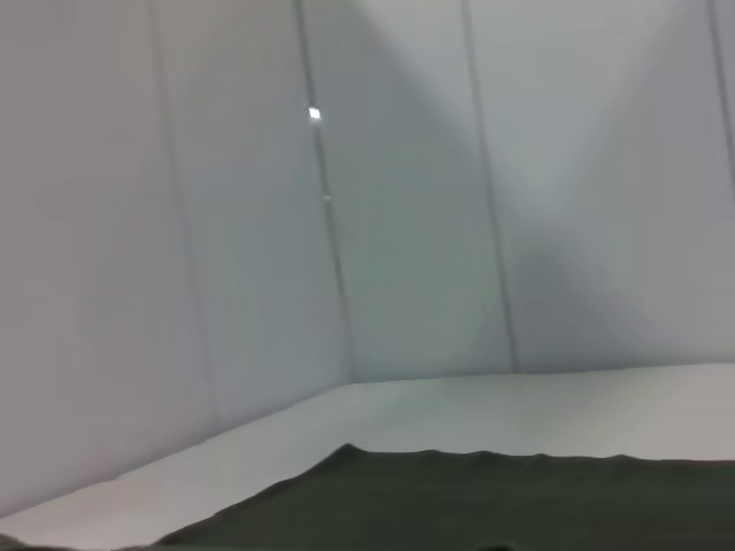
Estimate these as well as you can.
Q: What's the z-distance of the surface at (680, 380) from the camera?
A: 1045 mm
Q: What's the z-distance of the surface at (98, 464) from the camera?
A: 1033 mm
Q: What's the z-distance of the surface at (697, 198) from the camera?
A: 1107 mm
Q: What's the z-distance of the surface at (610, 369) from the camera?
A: 1212 mm
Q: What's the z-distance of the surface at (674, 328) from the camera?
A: 1145 mm
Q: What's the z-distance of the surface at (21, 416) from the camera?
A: 949 mm
